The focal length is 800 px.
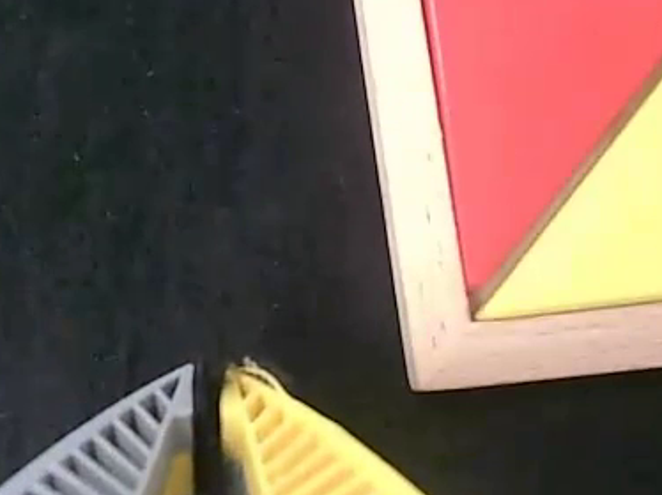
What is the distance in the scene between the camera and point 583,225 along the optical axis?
0.130m

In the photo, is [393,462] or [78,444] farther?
[393,462]

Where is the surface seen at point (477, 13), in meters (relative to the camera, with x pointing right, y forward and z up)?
(0.023, 0.134, 0.038)

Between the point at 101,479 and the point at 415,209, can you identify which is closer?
the point at 101,479

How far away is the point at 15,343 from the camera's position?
0.437 feet

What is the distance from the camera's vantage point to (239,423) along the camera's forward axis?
0.114 meters

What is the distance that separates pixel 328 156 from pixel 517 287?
0.123 ft

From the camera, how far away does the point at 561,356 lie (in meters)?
0.129

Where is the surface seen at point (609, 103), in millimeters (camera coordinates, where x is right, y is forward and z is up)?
(43, 133, 23)

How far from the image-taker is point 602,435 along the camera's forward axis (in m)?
0.133

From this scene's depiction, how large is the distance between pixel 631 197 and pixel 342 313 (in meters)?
0.048

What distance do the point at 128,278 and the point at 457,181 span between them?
57mm

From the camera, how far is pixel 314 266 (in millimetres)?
136

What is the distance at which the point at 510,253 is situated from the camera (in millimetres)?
130

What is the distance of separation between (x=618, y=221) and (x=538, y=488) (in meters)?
0.044

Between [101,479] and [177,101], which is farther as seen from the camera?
[177,101]

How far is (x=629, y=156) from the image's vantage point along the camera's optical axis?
0.132 metres

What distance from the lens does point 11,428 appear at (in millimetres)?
131

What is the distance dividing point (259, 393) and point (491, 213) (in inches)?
1.82

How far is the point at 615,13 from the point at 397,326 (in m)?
0.061

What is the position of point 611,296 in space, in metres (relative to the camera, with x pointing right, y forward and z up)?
(0.043, 0.129, -0.007)
